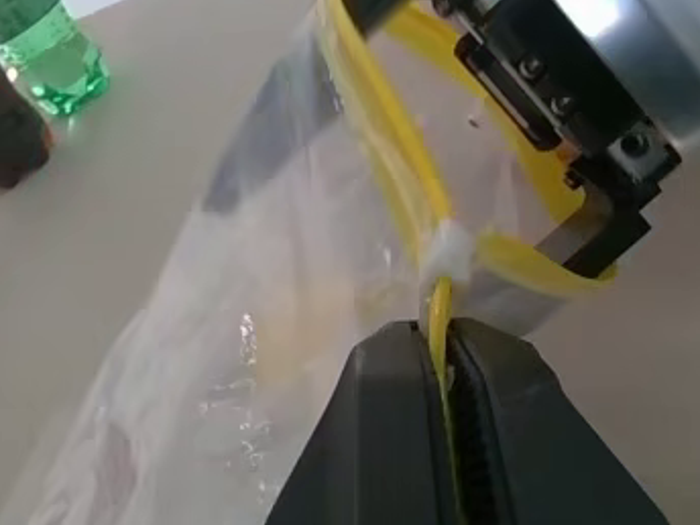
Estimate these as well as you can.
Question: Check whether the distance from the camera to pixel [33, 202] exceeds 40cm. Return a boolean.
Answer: true

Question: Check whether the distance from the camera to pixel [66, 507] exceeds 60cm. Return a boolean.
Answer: false

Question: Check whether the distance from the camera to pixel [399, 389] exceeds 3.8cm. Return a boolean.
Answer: true

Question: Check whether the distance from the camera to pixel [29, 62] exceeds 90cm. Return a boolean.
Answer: false

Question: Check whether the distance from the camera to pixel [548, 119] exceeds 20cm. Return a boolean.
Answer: false

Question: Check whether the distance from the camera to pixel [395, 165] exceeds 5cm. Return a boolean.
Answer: true

